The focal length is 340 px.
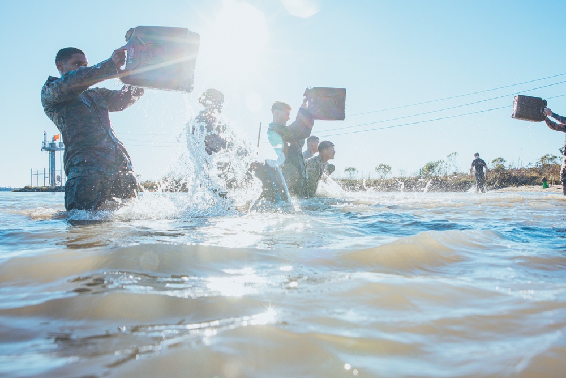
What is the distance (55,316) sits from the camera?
1.04 metres

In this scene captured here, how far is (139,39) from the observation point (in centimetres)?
333

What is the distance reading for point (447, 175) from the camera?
74.2 ft

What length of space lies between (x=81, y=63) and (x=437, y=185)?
20148 mm

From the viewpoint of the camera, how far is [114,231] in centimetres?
250

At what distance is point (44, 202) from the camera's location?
24.4 feet

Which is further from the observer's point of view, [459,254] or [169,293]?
[459,254]

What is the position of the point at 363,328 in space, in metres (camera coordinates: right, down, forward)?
(0.22, 0.38, 0.92)

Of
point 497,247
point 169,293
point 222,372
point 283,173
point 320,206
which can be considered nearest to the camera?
point 222,372

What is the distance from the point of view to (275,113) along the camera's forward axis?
239 inches

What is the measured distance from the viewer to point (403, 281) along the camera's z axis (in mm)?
1390

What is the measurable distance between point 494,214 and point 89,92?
498cm

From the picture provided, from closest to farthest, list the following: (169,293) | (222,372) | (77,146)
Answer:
(222,372), (169,293), (77,146)

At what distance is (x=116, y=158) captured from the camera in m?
3.70

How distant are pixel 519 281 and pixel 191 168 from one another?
14.1 feet

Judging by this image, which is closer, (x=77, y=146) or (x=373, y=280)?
(x=373, y=280)

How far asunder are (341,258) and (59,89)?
10.3 feet

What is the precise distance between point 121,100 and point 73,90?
75 cm

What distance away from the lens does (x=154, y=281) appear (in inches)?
53.8

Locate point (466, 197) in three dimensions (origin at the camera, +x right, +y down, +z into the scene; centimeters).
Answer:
(469, 22, 872)

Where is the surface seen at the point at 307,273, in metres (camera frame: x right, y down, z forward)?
(0.11, 0.38, 1.53)

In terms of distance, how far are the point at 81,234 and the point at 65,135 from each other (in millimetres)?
1677

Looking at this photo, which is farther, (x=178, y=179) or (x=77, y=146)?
(x=178, y=179)
